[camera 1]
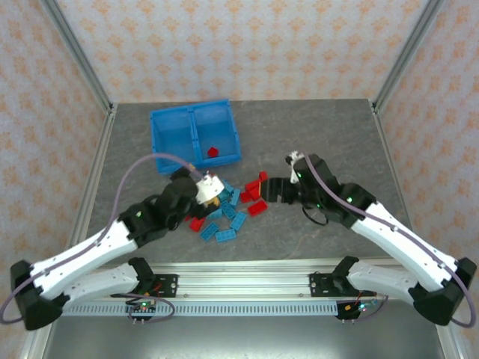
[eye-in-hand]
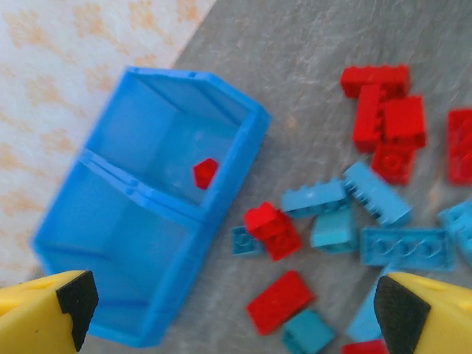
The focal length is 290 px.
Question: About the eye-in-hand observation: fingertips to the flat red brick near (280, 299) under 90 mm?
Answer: no

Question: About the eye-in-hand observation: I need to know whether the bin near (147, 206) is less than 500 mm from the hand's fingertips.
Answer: yes

